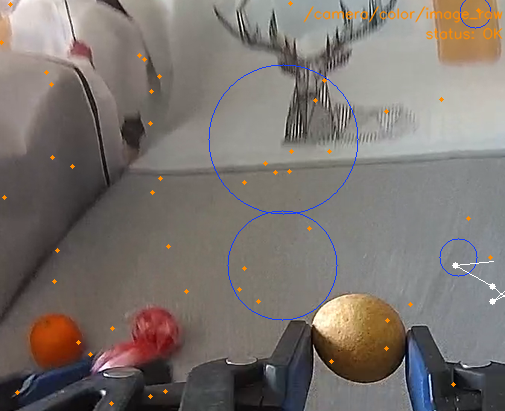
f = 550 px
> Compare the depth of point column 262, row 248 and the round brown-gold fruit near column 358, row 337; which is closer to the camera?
the round brown-gold fruit near column 358, row 337
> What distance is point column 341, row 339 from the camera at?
127 millimeters
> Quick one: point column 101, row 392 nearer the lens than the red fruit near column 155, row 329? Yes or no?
yes
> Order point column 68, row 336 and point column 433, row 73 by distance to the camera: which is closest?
point column 68, row 336
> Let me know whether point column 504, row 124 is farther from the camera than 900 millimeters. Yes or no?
no
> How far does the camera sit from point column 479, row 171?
408 millimeters
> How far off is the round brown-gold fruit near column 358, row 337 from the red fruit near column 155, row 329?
242 millimeters
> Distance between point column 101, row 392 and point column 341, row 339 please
59 millimeters
